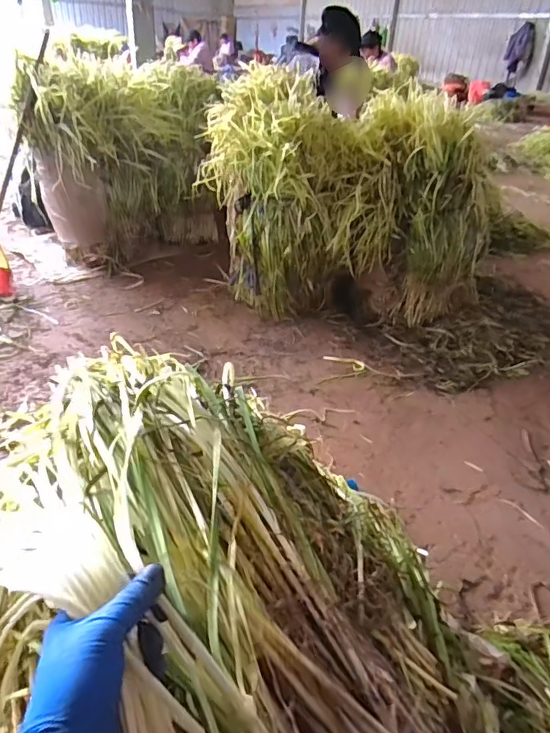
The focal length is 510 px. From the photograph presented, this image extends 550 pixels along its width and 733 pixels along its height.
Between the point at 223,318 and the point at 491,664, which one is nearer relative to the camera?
the point at 491,664

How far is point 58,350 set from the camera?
60.75 inches

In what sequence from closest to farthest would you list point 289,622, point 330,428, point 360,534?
point 289,622
point 360,534
point 330,428

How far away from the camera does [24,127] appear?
1.783 meters

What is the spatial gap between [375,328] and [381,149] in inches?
21.55

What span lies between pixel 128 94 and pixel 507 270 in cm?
170.8

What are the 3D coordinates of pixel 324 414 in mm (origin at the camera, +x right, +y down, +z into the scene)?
(129, 124, 1326)

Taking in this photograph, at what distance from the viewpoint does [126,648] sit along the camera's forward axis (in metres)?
0.318

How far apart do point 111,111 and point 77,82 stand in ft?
0.479

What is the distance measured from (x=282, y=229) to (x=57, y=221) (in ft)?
3.225

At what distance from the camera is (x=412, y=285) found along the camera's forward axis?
1.670 metres

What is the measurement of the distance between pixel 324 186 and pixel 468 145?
1.437 ft

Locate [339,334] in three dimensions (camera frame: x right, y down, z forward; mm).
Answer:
(212, -104, 1694)

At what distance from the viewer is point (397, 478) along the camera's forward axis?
1.177 m

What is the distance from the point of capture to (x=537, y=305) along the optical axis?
1.948m

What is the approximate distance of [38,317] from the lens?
1668mm

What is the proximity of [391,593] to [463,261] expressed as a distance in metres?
1.380

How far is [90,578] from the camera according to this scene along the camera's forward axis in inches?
13.38

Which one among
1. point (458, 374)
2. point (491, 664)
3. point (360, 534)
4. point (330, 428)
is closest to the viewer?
point (360, 534)

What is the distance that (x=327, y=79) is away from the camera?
2.210 meters

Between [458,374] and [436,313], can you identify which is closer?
[458,374]

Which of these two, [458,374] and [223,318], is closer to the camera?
[458,374]

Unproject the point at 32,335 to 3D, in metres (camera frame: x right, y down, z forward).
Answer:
(-0.750, -0.096, 1.588)
